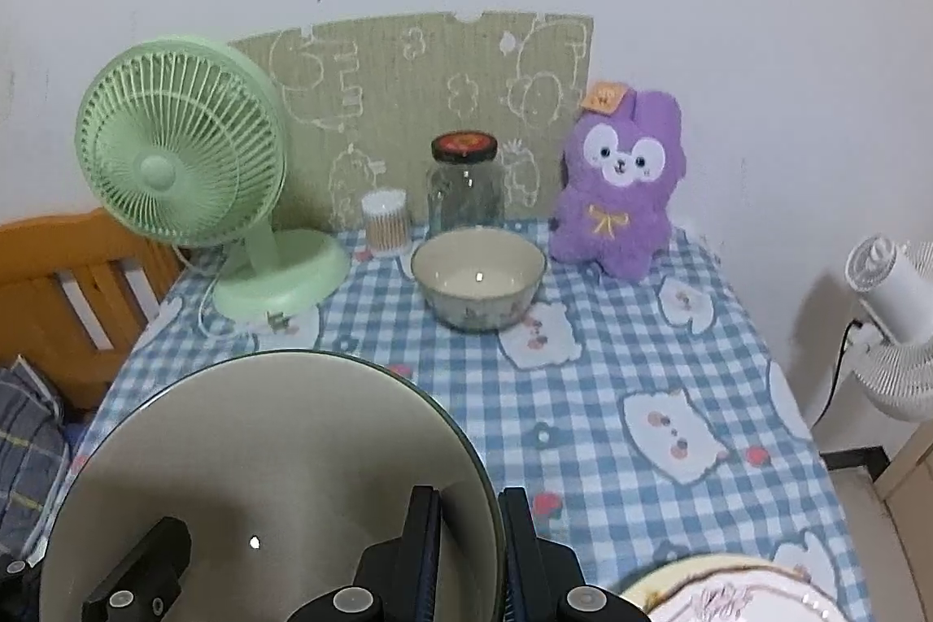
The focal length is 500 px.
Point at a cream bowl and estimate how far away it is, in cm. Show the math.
Location: (479, 274)
Edges: (416, 279), (540, 279)
Span in pixels = 540 - 416 = 124 px
Actual span ≈ 11.5 cm
Distance from the camera = focal length · actual span / span in pixels = 500 · 11.5 / 124 = 46.4 cm
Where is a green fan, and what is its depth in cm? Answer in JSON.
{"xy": [181, 142], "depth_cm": 31.7}
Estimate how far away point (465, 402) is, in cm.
42.5
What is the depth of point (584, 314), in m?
0.49
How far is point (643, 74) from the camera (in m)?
0.48
